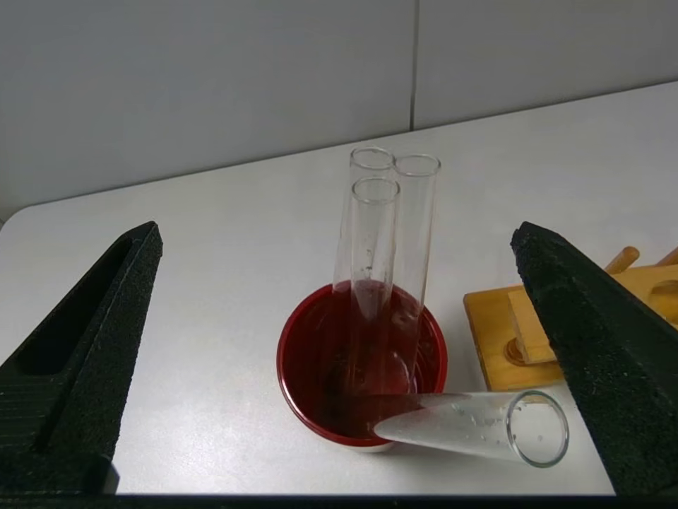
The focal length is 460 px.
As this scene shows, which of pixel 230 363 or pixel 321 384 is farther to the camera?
pixel 230 363

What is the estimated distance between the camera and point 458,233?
34.8cm

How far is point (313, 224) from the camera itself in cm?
36.7

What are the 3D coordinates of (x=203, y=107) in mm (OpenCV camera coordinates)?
(-105, -113, 343)

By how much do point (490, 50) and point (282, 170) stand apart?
7.25 inches

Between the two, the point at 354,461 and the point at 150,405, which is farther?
the point at 150,405

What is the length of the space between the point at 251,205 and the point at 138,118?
11.2cm

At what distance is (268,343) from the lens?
32.7 centimetres

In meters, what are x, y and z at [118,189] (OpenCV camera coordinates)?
(-0.207, -0.061, 0.409)

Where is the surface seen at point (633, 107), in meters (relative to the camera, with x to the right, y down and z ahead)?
(0.234, -0.118, 0.382)

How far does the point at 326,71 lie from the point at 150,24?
124 millimetres

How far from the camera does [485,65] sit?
0.348m

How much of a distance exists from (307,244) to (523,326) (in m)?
0.181

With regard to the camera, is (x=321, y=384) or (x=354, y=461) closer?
(x=321, y=384)

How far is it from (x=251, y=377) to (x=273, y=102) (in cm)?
20.7

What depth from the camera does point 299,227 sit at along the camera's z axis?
0.366 metres

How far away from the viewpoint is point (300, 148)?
39.8 centimetres

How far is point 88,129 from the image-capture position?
1.131 ft

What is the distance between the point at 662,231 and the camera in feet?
1.090

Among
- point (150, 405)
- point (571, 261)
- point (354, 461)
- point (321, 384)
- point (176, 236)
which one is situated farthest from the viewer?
point (176, 236)

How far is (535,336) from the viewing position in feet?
0.729

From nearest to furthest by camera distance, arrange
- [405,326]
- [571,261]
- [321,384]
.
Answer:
[571,261]
[405,326]
[321,384]

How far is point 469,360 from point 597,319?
0.737 feet
